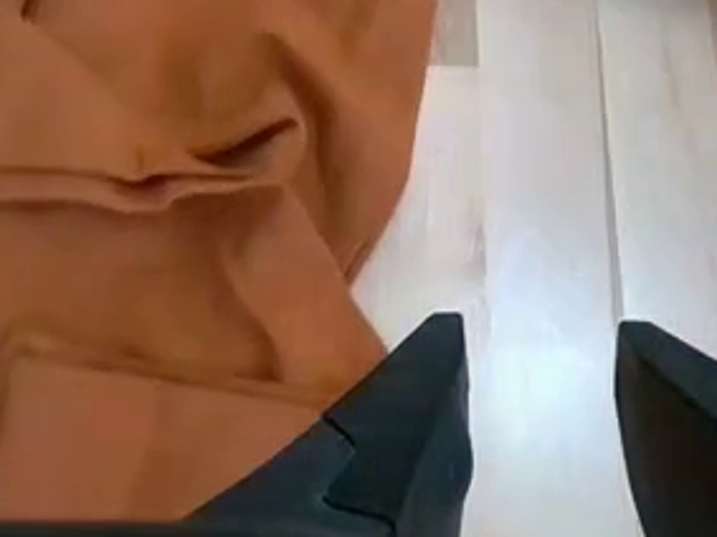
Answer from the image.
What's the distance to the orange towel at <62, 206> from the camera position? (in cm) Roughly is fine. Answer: Roughly 20 centimeters from the viewpoint.
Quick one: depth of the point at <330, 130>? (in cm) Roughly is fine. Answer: Depth: 24 centimeters.
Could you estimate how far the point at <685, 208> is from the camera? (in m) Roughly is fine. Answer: The camera is 0.26 meters from the point at <685, 208>.
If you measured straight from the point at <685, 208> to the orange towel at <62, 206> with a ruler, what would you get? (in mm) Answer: I get 186 millimeters.
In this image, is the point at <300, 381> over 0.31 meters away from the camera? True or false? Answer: false
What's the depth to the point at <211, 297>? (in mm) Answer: I'd say 218 millimeters.
